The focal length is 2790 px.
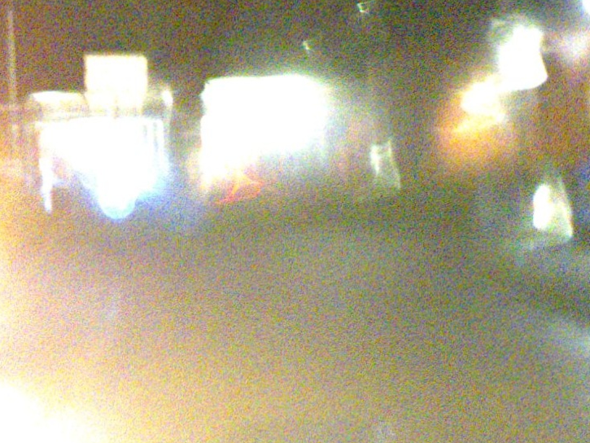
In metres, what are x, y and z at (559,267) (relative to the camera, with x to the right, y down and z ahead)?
(2.85, 0.49, 30.21)

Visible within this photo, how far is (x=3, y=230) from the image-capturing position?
46423 millimetres

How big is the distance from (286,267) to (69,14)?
18.2ft

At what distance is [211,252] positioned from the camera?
46.7 meters

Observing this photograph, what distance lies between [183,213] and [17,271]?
9.63 feet

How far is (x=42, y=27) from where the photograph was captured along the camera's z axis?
4653cm

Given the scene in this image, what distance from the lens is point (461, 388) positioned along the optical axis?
54.4 ft

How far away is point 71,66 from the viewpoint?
46518mm

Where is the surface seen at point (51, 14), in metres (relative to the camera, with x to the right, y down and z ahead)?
(-4.07, -3.45, 46.54)

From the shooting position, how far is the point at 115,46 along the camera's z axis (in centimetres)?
4657

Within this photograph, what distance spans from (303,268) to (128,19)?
199 inches

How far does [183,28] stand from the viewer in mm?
46618

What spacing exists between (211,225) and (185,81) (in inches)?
95.9

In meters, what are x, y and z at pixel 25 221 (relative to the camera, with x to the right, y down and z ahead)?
(-4.52, 0.00, 46.70)

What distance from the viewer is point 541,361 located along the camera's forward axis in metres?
17.9

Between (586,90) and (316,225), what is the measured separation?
982 centimetres

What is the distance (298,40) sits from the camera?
153 ft

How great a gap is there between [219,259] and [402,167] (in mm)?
11776
